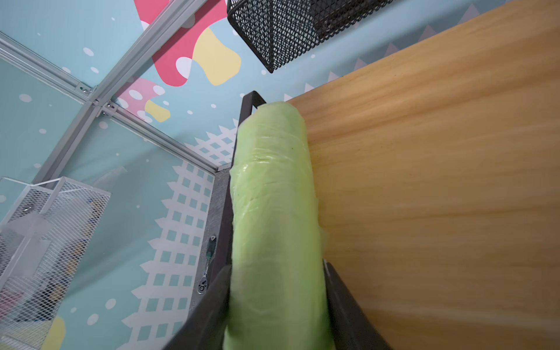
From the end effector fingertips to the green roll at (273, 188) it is 43 millimetres.
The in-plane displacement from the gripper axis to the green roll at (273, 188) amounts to 2 millimetres left and 40 millimetres up.
